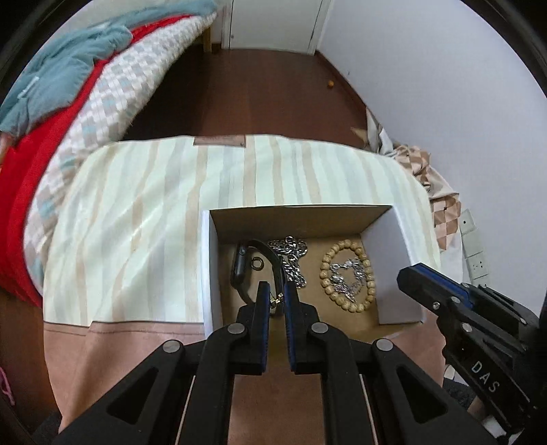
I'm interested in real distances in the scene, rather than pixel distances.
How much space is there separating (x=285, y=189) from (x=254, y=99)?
1074 mm

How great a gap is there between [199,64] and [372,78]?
1290 mm

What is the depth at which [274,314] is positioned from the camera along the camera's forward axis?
195 mm

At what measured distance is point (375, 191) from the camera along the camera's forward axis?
279 millimetres

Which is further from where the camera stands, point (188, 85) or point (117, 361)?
point (188, 85)

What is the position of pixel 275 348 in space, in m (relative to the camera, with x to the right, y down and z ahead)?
(0.000, 0.114, 0.182)

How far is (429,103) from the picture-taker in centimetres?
61.5

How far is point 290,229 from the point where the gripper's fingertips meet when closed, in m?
0.082

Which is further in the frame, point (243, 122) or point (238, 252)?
point (243, 122)

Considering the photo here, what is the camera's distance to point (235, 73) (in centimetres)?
116.3

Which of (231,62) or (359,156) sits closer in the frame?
(359,156)

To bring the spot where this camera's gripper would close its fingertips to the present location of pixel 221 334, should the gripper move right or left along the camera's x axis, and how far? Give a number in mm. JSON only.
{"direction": "left", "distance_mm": 22}

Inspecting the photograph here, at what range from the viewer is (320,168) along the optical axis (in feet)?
0.912

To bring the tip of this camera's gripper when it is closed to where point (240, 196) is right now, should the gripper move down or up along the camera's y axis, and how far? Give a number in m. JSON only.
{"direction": "up", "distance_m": 0.076}

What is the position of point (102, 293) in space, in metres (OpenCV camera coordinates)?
(-0.186, 0.066, 0.161)

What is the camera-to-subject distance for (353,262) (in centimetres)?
22.8

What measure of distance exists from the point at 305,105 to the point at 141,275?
4.122ft

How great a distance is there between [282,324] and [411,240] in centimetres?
21.5

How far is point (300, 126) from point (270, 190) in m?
0.910

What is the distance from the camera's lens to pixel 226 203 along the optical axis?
0.229 m

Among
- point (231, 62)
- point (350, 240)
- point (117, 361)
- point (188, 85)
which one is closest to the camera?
point (117, 361)

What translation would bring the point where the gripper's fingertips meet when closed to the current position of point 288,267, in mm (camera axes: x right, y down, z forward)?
(13, 2, 82)

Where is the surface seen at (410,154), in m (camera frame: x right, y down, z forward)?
(0.470, -0.267, 0.581)

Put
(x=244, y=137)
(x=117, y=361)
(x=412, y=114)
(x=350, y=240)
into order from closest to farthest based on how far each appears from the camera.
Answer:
(x=117, y=361) → (x=350, y=240) → (x=244, y=137) → (x=412, y=114)

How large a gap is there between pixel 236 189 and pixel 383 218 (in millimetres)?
167

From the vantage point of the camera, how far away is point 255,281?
205 mm

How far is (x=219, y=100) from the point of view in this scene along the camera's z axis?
100.0 cm
